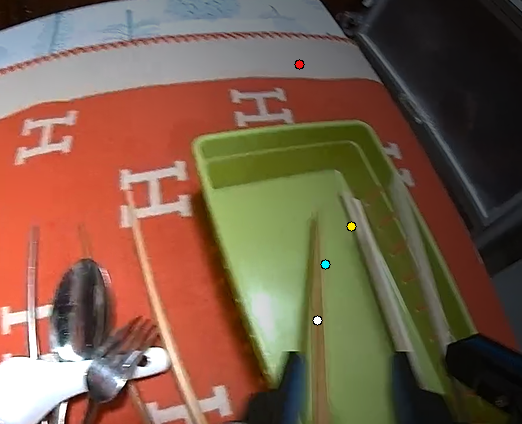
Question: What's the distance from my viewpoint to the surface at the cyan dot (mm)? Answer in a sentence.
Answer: The distance from the camera to the surface at the cyan dot comes out to 226mm.

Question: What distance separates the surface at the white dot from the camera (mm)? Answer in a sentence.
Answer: The camera depth at the surface at the white dot is 202mm.

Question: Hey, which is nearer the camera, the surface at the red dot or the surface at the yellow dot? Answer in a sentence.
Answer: Between the surface at the red dot and the surface at the yellow dot, the one that comes first in depth is the surface at the yellow dot.

